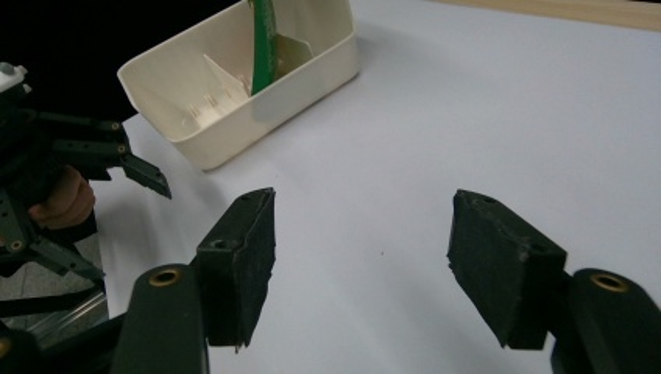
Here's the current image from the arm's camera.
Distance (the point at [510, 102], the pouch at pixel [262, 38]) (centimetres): 22
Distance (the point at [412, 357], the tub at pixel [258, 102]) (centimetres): 25
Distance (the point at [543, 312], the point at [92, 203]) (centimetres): 35
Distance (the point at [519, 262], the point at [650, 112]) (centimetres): 26
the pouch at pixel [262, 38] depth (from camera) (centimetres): 31
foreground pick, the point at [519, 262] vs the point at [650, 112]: point at [519, 262]
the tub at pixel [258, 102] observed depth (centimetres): 32
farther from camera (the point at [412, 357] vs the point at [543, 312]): point at [412, 357]
